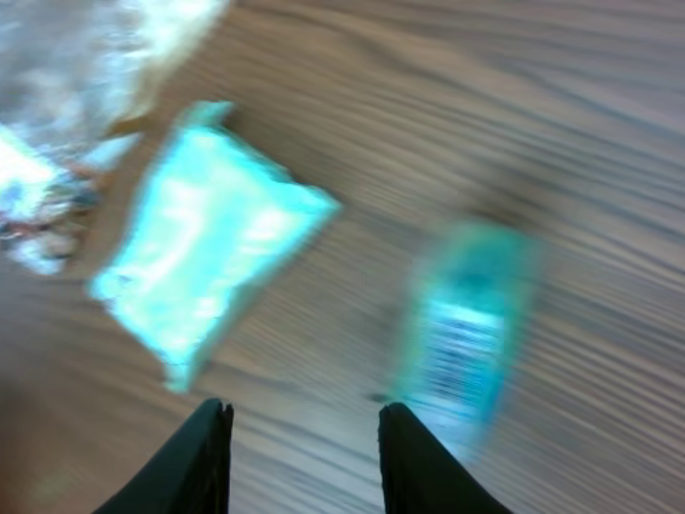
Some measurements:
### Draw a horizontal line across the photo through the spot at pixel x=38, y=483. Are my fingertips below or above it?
Above.

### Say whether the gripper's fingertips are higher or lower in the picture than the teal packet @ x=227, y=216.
Lower.

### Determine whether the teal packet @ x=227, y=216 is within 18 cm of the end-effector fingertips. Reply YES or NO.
YES.

